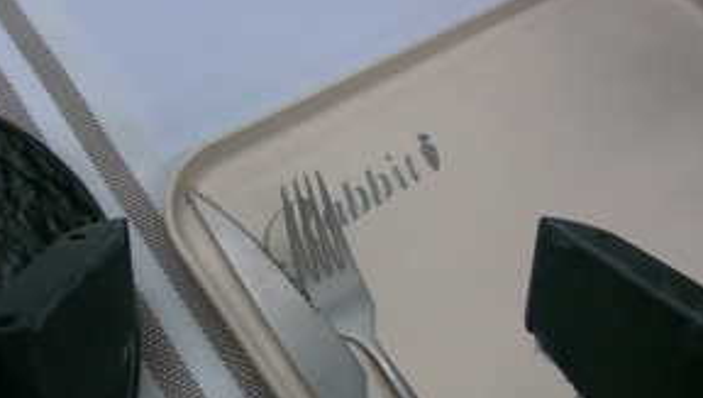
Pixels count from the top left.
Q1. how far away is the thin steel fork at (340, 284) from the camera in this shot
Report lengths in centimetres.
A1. 20.9 centimetres

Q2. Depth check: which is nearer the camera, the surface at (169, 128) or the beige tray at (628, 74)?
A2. The surface at (169, 128)

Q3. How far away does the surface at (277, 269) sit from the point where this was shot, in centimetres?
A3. 20.2 centimetres

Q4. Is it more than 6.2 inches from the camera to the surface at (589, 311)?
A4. No

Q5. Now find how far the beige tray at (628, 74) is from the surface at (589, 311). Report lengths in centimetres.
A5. 28.9 centimetres

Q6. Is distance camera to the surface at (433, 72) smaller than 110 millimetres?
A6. No

